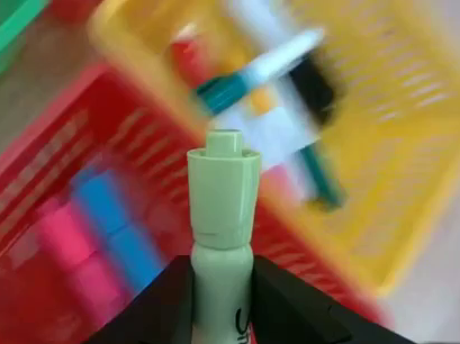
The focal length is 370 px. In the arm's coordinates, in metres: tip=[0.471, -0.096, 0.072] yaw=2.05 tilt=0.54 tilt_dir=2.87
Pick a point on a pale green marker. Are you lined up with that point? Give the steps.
Pale green marker: pixel (225, 165)
Where the gripper would land: (155, 251)
Error right in the image ≈ -0.012 m, ignoring height (the point only appears right of the landing spot because of the viewpoint)
Error up in the image ≈ 0.027 m
Image right, in the arm's axes = (cos(yaw), sin(yaw)) = (cos(2.05), sin(2.05)) = (-0.461, 0.887)
Image up, in the arm's axes = (-sin(yaw), cos(yaw)) = (-0.887, -0.461)
Move = error right × image right + error up × image up = -0.012 × (-0.461, 0.887) + 0.027 × (-0.887, -0.461) = (-0.018, -0.023) m
Target = tip + move = (0.471, -0.096) + (-0.018, -0.023) = (0.453, -0.119) m
Length of the move = √((-0.018)² + (-0.023)²) = 0.029 m
Lined up (within 0.02 m)? 0.029 ≥ 0.02, so no
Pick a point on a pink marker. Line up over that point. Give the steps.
Pink marker: pixel (62, 227)
Where the gripper would land: (155, 251)
Error right in the image ≈ -0.040 m
Error up in the image ≈ 0.012 m
Image right, in the arm's axes = (cos(yaw), sin(yaw)) = (cos(2.05), sin(2.05)) = (-0.461, 0.887)
Image up, in the arm's axes = (-sin(yaw), cos(yaw)) = (-0.887, -0.461)
Move = error right × image right + error up × image up = -0.040 × (-0.461, 0.887) + 0.012 × (-0.887, -0.461) = (0.008, -0.041) m
Target = tip + move = (0.471, -0.096) + (0.008, -0.041) = (0.479, -0.137) m
Length of the move = √(0.008² + (-0.041)²) = 0.042 m
Lined up before moving (within 0.02 m)? 0.042 ≥ 0.02, so no
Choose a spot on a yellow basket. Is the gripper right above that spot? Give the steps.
Yellow basket: pixel (405, 135)
Where the gripper would land: (155, 251)
Error right in the image ≈ 0.138 m
Error up in the image ≈ 0.060 m
Image right, in the arm's axes = (cos(yaw), sin(yaw)) = (cos(2.05), sin(2.05)) = (-0.461, 0.887)
Image up, in the arm's axes = (-sin(yaw), cos(yaw)) = (-0.887, -0.461)
Move = error right × image right + error up × image up = 0.138 × (-0.461, 0.887) + 0.060 × (-0.887, -0.461) = (-0.117, 0.095) m
Target = tip + move = (0.471, -0.096) + (-0.117, 0.095) = (0.354, -0.001) m
Length of the move = √((-0.117)² + 0.095²) = 0.151 m
Lined up (within 0.02 m)? 0.151 ≥ 0.02, so no
